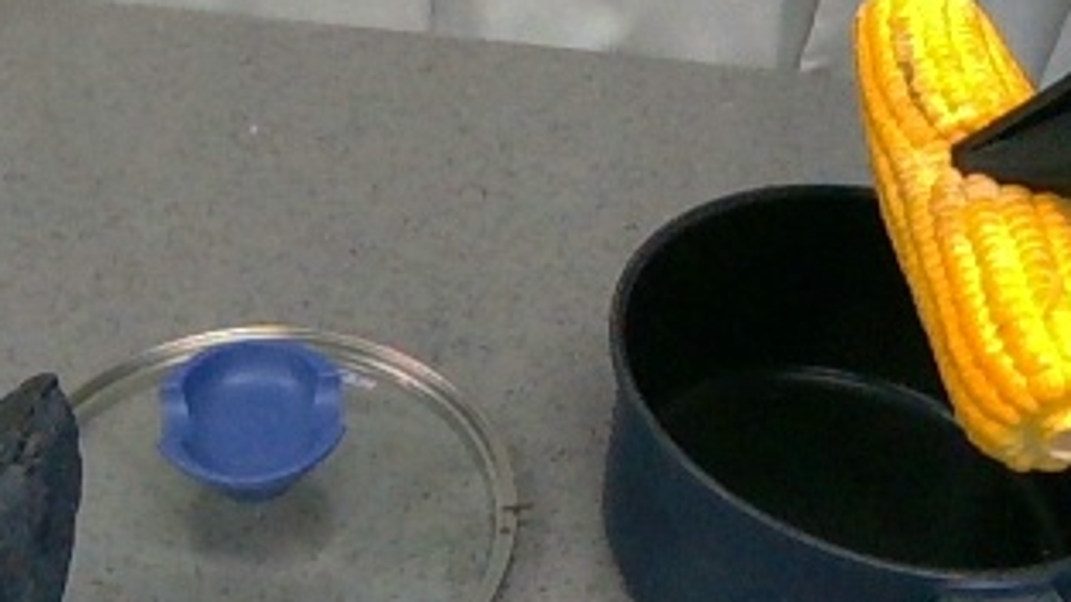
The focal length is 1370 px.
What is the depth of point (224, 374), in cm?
43.4
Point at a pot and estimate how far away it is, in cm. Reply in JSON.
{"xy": [874, 583], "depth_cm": 34.5}
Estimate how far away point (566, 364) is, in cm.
52.7
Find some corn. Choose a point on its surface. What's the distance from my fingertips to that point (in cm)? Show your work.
Where the fingertips would meet: pixel (649, 426), depth ≈ 10.2 cm
Corn: pixel (1035, 312), depth ≈ 30.8 cm
Ahead = object depth − fingertip depth = 30.8 − 10.2 = 20.6 cm
Right of the fingertips ≈ 10.8 cm
Down from the fingertips ≈ 1.2 cm
Total distance = √(ahead² + right² + down²) = √(20.6² + 10.8² + 1.2²) = 23.3 cm
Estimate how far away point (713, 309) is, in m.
0.485
